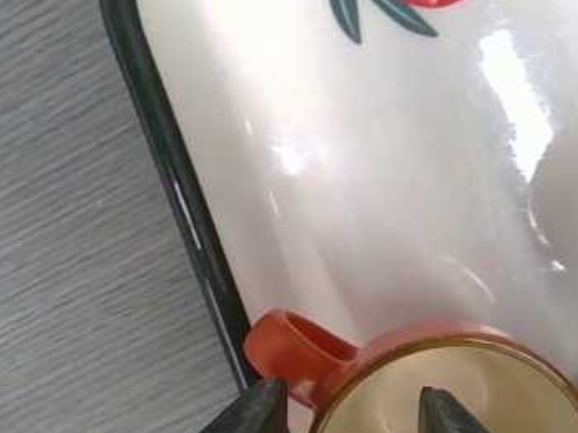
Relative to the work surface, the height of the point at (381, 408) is 5 cm.
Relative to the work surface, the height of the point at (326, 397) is 6 cm.
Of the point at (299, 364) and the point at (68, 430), the point at (68, 430) is lower.
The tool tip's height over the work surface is 6 cm.
